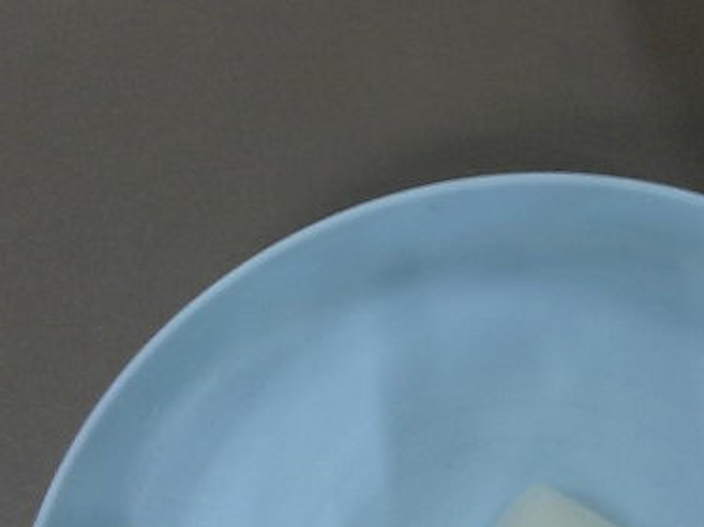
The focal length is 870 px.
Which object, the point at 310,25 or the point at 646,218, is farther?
the point at 310,25

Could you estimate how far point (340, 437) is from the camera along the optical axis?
0.533 feet

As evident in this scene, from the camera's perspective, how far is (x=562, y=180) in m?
0.142

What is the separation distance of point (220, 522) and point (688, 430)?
0.289ft

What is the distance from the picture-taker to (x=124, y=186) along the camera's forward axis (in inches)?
6.79

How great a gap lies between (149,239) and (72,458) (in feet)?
0.143

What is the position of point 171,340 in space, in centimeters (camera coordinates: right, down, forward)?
(-3.0, 1.3, 15.0)

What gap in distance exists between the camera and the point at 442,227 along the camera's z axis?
0.494 feet

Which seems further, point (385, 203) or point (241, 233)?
point (241, 233)

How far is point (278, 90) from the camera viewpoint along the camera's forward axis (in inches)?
6.62

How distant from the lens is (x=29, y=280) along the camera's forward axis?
17.5cm

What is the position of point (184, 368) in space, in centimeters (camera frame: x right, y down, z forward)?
(-2.9, 1.8, 15.6)

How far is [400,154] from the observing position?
16.5 centimetres

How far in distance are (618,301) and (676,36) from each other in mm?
51

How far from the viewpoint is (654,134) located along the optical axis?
15.9 cm

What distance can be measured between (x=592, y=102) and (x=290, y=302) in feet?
0.221

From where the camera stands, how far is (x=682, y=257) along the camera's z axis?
147 millimetres

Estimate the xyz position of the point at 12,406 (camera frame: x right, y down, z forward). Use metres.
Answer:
(-0.066, 0.028, 0.177)

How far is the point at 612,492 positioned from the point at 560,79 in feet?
0.254

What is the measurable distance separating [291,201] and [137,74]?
0.038 m
